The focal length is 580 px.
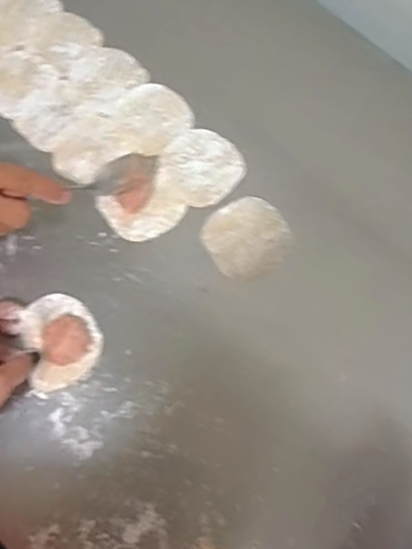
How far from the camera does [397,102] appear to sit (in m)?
0.800

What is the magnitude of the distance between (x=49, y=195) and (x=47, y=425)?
0.195 meters

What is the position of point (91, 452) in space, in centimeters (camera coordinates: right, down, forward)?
(-9.7, 14.9, 49.4)

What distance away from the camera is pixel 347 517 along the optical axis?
50.3 cm

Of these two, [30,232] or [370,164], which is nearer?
[30,232]

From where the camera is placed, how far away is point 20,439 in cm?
49.3

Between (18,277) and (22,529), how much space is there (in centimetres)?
21.2

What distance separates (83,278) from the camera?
1.766ft

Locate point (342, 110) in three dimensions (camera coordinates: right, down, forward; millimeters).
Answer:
(199, -240, 833)

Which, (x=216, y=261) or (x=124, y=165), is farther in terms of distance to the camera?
(x=216, y=261)

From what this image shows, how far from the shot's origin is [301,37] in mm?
831

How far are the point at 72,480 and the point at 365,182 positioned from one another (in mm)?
556

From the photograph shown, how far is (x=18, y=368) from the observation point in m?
0.463

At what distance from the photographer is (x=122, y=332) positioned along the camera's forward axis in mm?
519

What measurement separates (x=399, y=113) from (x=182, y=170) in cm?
38.5

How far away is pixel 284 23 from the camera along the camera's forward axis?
0.824 m

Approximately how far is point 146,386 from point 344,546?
0.205 metres

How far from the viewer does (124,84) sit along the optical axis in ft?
1.972

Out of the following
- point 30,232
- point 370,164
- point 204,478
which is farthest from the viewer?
point 370,164

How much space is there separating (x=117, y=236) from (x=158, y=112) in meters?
0.144

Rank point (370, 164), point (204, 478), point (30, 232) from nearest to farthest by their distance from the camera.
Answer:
1. point (204, 478)
2. point (30, 232)
3. point (370, 164)

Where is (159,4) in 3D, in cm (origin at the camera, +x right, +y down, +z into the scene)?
(-6.6, -38.3, 78.8)
